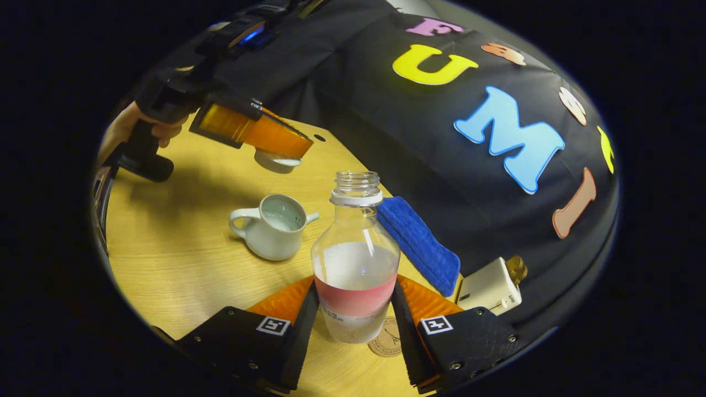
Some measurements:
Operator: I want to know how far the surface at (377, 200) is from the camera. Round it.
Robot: 10 centimetres
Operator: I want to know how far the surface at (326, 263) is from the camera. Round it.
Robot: 10 centimetres
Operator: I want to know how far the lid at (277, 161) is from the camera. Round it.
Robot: 17 centimetres
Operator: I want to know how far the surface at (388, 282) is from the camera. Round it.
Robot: 10 centimetres
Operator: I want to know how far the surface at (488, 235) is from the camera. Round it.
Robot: 41 centimetres
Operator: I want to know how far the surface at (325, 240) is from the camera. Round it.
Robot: 11 centimetres
